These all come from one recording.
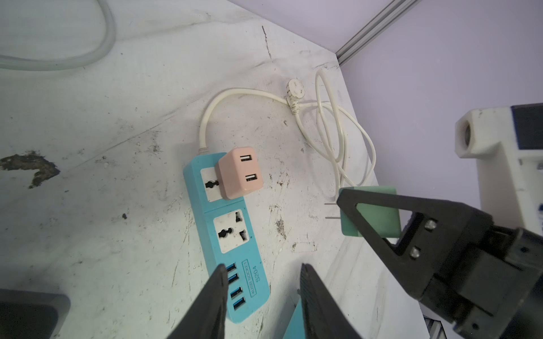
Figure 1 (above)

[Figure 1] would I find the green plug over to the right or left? right
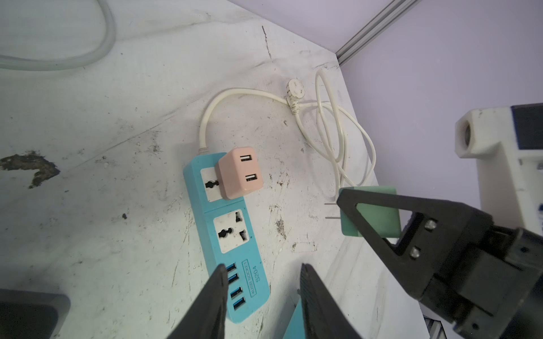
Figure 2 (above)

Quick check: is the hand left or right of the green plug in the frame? left
